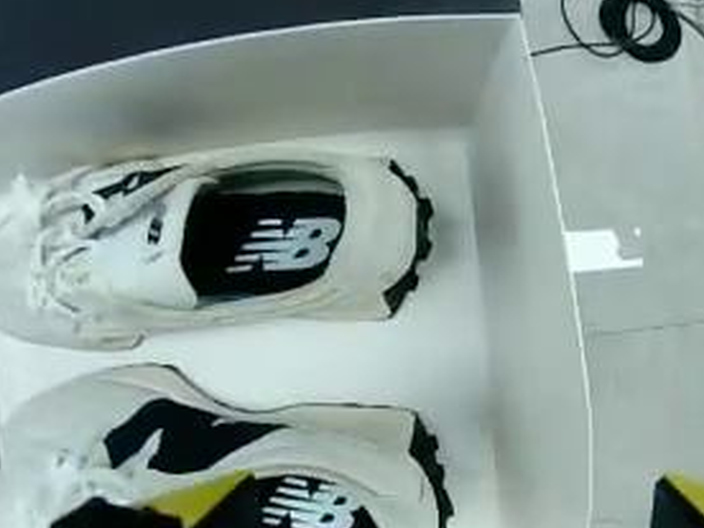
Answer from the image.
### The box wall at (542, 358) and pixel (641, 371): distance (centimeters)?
Somewhere around 99 cm.

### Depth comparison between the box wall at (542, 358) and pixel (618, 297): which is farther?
Pixel (618, 297) sits farther back.

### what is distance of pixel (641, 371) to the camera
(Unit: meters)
Somewhere near 1.01 m.

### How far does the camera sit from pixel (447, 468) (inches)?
Approximately 12 in.

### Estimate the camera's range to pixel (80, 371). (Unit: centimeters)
The depth is 33 cm.

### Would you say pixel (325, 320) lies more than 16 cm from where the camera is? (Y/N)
Y

